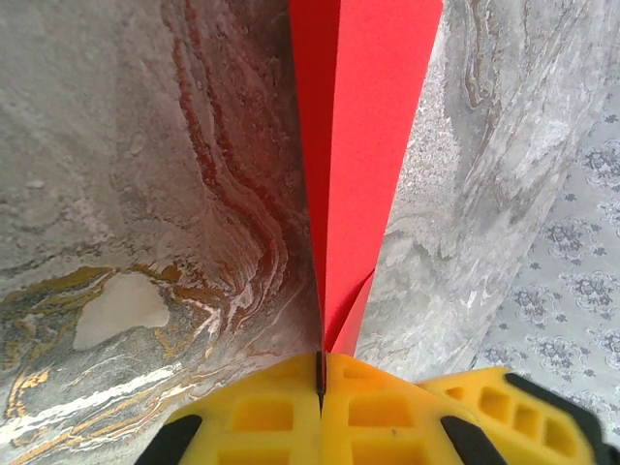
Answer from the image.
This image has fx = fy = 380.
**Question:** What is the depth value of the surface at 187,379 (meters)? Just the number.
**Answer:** 0.110

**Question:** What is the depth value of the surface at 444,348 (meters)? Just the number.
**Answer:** 0.389

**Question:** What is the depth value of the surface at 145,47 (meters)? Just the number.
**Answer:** 0.064

